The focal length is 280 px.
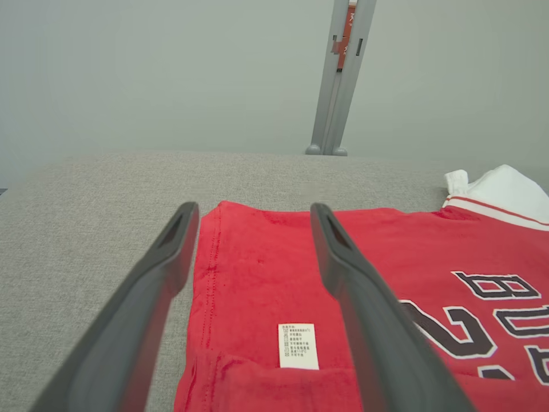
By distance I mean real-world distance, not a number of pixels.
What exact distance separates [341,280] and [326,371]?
0.450ft

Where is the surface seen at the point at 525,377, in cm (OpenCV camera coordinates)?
(17.3, 11.9, 20.2)

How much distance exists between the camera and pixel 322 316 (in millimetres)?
220

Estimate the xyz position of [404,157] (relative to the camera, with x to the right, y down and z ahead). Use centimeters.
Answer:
(35.0, -13.4, 79.1)

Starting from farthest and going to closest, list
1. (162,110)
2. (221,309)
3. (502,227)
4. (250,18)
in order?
(162,110) > (250,18) > (502,227) > (221,309)

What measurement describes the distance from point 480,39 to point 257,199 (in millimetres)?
652

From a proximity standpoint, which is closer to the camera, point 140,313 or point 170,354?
point 140,313

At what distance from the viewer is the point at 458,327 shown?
8.90 inches

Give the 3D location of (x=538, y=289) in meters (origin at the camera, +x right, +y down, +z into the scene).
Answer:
(0.232, 0.074, 0.261)

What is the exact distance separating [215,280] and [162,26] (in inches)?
23.39

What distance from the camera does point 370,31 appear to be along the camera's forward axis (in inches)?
23.52

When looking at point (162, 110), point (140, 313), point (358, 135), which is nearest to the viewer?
point (140, 313)

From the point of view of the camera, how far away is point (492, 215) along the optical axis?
1.048ft

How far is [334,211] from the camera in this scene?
1.051 ft

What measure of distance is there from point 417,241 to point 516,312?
0.091 m

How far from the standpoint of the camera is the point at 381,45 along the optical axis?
0.616 m

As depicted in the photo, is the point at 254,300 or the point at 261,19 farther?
the point at 261,19

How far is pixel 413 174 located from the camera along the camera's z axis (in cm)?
41.4

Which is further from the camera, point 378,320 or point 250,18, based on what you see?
point 250,18

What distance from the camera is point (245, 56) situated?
61.7cm

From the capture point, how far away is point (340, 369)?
7.53 inches

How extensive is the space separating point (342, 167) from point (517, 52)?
0.573 meters

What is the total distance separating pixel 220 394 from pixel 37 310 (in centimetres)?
16.1
